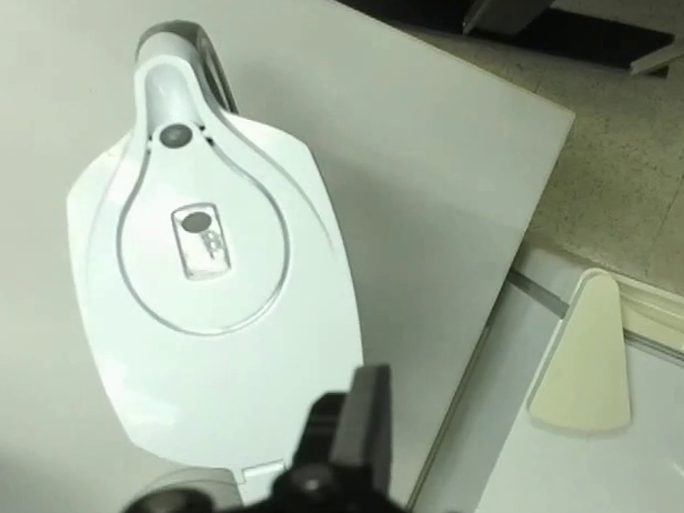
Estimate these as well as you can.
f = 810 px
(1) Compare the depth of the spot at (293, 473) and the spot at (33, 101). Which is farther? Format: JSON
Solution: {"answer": "spot at (33, 101)"}
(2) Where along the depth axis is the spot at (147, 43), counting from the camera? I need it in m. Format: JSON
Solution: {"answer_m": 0.456}
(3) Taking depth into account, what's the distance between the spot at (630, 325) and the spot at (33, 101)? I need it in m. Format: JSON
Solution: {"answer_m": 0.504}
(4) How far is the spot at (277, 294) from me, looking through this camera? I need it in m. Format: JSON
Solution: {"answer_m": 0.442}
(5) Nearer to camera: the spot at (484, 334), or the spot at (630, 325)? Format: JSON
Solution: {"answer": "spot at (630, 325)"}
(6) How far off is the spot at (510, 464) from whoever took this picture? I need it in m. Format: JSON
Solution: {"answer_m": 0.645}
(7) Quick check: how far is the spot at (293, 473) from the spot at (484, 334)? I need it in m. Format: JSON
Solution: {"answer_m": 0.686}
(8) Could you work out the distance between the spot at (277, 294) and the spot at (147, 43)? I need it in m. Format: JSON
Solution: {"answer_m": 0.148}
